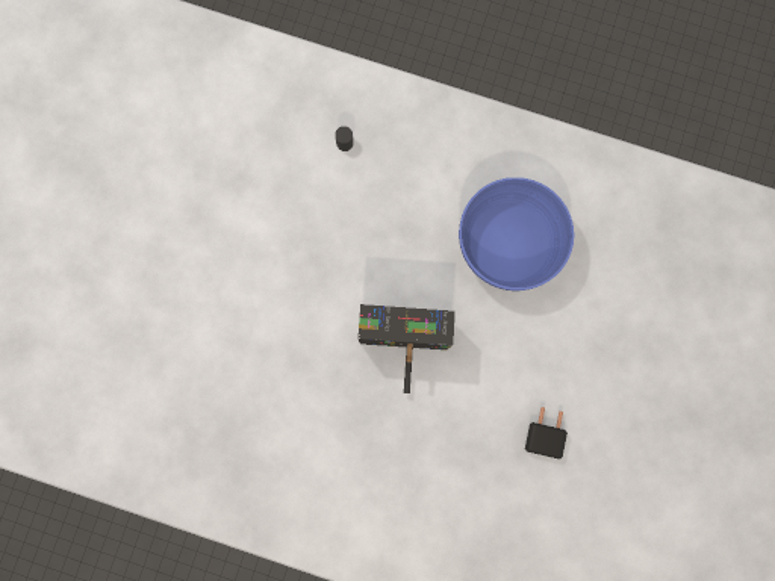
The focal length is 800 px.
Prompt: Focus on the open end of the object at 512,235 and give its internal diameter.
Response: Roughly 11.1 cm

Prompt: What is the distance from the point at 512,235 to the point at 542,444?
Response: Roughly 21.9 cm

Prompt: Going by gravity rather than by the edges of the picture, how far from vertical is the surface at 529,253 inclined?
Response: Roughly 90°

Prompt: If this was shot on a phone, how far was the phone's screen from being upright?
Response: Roughly 82°

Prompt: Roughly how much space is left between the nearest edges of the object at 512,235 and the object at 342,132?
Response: Roughly 14.0 cm

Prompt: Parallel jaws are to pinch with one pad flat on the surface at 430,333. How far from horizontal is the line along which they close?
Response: Roughly 90°

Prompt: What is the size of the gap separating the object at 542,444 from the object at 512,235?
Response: Roughly 12.1 cm

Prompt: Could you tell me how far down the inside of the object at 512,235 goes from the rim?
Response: Roughly 4.5 cm

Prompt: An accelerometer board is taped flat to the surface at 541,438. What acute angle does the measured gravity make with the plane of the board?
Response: Roughly 89°

